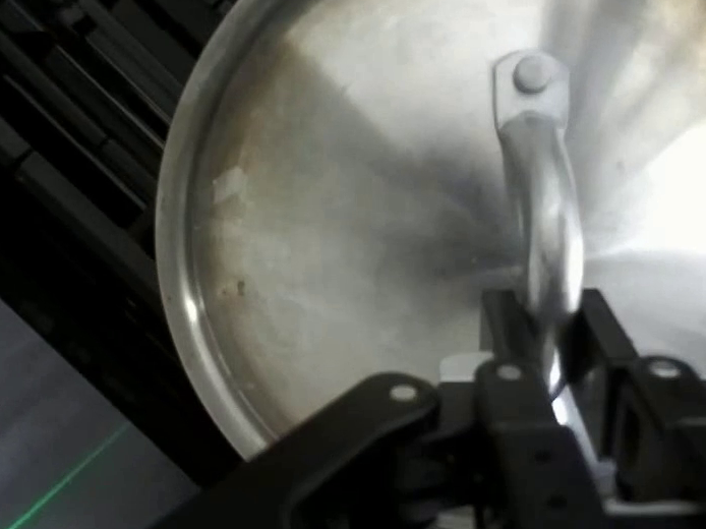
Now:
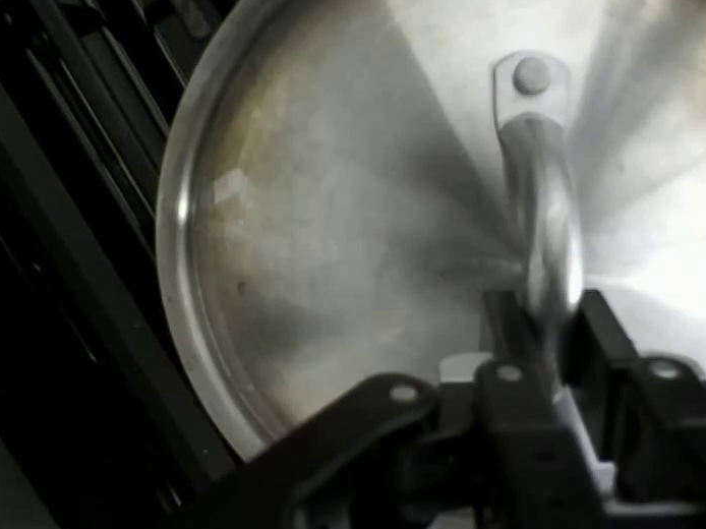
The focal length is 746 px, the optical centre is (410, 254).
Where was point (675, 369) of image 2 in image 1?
on the gripper
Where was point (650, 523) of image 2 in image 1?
on the gripper
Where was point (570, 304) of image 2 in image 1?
moved
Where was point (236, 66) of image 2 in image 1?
moved
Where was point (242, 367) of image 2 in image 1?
moved
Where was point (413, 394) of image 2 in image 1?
on the gripper
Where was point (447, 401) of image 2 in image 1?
on the gripper
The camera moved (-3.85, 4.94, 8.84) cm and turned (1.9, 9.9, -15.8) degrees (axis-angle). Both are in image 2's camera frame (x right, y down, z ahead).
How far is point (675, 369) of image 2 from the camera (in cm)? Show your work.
In image 1: it moves with the camera, so can't triangulate
Estimated depth ≈ 12.8 cm
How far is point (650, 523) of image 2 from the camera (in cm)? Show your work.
In image 1: it moves with the camera, so can't triangulate
Estimated depth ≈ 9.4 cm
